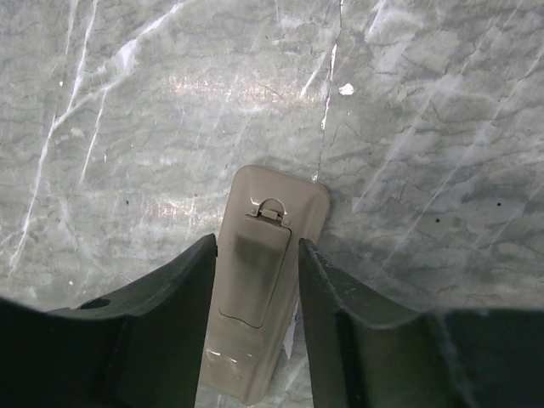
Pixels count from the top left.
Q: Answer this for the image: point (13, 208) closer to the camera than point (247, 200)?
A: Nope.
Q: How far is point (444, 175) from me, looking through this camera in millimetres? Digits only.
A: 159
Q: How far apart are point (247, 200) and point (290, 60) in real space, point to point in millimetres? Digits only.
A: 73
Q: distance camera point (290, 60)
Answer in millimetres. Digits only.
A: 165
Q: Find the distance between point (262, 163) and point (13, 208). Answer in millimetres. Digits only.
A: 173
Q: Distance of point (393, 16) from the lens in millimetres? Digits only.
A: 152
